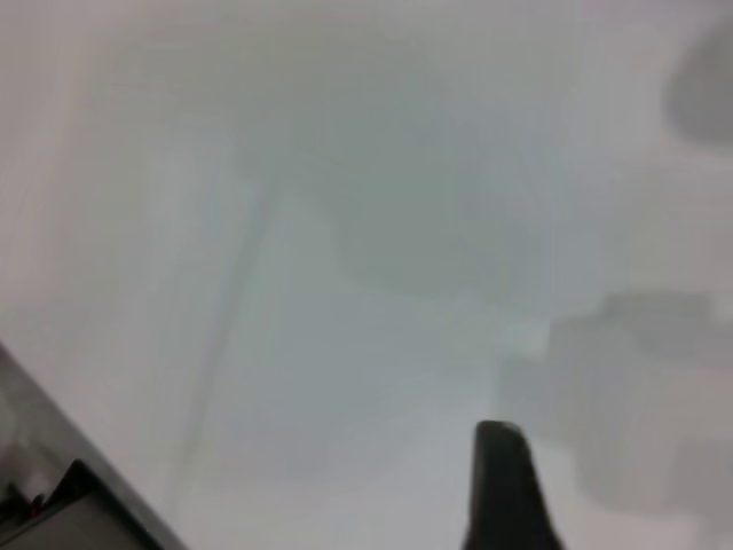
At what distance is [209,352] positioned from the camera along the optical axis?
0.738 ft

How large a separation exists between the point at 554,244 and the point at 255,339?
9.6 cm

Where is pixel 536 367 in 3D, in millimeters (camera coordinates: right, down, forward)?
(46, 22, 181)

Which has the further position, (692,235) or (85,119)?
(85,119)

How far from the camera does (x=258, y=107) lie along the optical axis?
198 mm

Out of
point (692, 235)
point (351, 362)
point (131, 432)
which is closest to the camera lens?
point (692, 235)

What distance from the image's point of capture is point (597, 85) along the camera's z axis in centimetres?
16.1

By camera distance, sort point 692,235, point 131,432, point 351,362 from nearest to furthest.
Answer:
point 692,235 < point 351,362 < point 131,432

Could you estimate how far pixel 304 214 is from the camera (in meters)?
0.200

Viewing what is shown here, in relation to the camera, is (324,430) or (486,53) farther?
(324,430)

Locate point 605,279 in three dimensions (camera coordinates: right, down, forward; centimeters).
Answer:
(5.9, 0.0, 16.9)

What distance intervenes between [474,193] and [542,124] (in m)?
0.023

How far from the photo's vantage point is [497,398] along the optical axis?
0.188 meters

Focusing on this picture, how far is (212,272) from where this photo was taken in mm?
218

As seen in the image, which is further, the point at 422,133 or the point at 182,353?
the point at 182,353

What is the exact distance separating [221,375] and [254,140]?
7.6 cm

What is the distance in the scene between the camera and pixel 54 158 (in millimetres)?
234

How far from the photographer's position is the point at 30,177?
0.241 metres

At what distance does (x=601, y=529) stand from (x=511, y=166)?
0.098 m

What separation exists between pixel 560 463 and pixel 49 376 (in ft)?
0.598

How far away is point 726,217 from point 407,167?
0.076 m

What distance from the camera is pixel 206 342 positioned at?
22.5 centimetres

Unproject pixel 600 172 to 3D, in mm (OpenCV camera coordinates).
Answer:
(56, -26, 165)
